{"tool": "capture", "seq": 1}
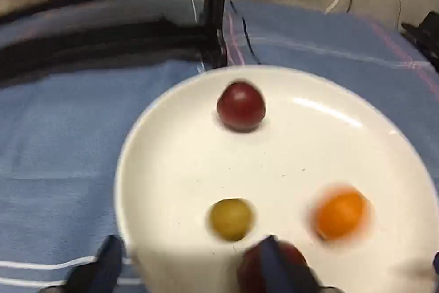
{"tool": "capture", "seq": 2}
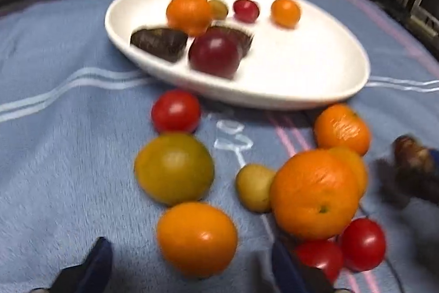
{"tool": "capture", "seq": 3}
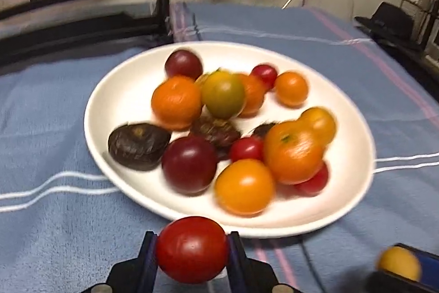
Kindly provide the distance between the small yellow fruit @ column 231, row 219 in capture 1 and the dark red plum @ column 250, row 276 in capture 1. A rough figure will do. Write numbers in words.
four centimetres
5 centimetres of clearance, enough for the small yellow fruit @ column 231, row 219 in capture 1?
yes
